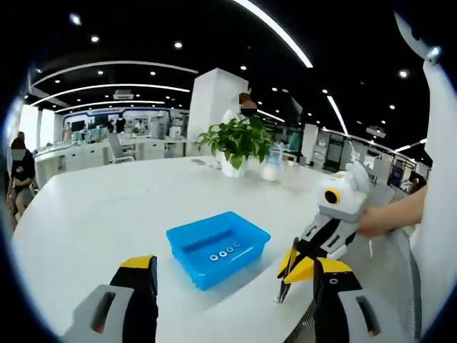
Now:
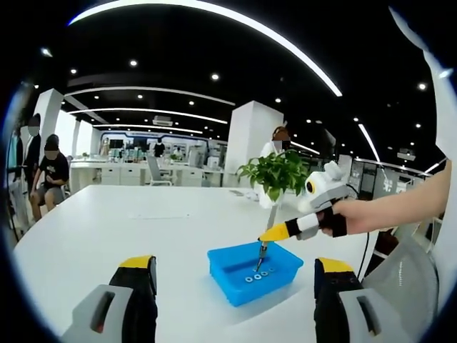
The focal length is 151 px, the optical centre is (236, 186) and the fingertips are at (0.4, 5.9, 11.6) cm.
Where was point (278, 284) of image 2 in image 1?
[246, 261]
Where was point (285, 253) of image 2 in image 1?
[249, 225]
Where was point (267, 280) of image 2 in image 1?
[233, 257]
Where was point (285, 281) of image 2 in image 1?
[253, 257]
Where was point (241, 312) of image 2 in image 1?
[209, 295]
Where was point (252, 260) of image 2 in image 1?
[215, 235]
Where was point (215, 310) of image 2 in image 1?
[181, 296]
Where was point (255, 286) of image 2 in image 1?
[221, 265]
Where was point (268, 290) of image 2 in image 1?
[235, 268]
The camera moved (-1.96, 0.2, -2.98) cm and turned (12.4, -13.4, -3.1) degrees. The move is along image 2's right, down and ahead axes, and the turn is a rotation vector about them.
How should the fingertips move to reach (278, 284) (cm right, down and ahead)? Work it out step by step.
Same point in image 1: (246, 261)
Lens distortion: too large to triangulate
Depth ≈ 24.1 cm
Right of the camera ≈ 8.2 cm
Down from the camera ≈ 19.2 cm
Offset = (right, down, depth) − fingertips = (8.2, 19.2, 24.1) − (0.4, 5.9, 11.6) = (7.8, 13.3, 12.5) cm
Between the fingers? no
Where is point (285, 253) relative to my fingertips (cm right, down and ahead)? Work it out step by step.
Same point in image 1: (249, 225)
Lens distortion: too large to triangulate
Depth ≈ 31.0 cm
Right of the camera ≈ 11.1 cm
Down from the camera ≈ 15.4 cm
Offset = (right, down, depth) − fingertips = (11.1, 15.4, 31.0) − (0.4, 5.9, 11.6) = (10.7, 9.5, 19.4) cm
Between the fingers? no
